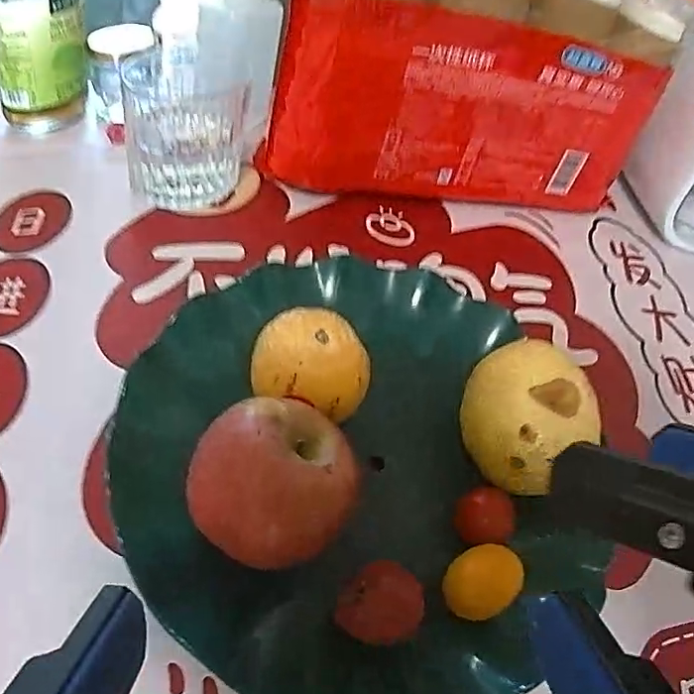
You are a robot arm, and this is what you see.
(1) how wide would u say the orange at <483, 581> is
Options: 0.036 m | 0.020 m | 0.110 m | 0.063 m
Solution: 0.036 m
